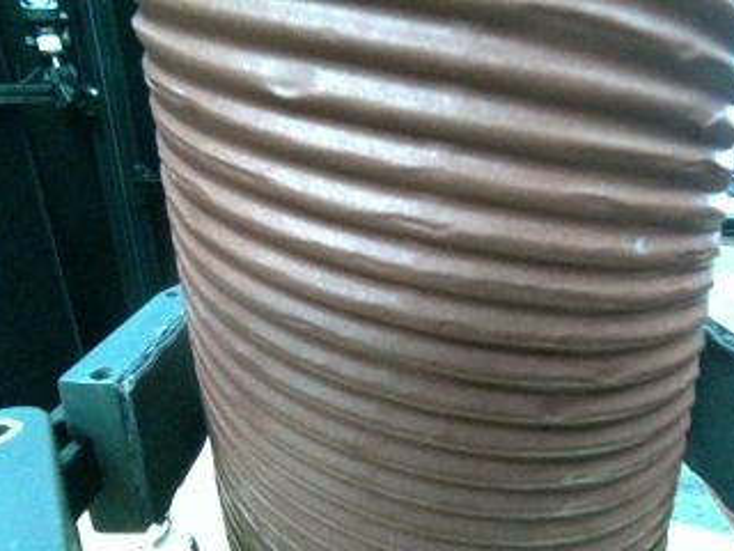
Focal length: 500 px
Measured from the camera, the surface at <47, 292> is 1251 millimetres away.
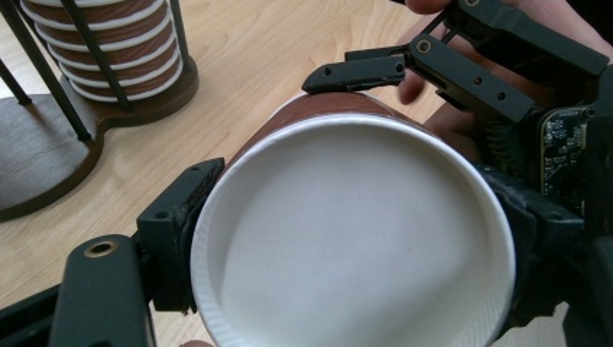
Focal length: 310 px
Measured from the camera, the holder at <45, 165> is 201 millimetres away.
